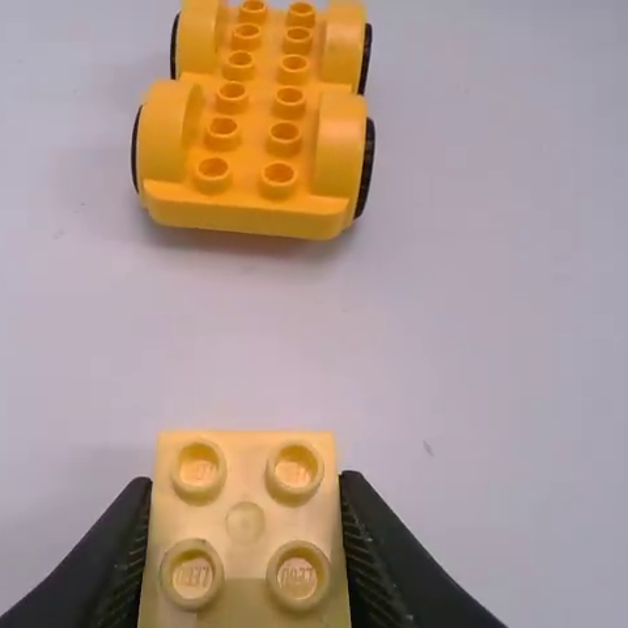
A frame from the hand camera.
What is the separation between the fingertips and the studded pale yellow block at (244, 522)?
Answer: 0.9 cm
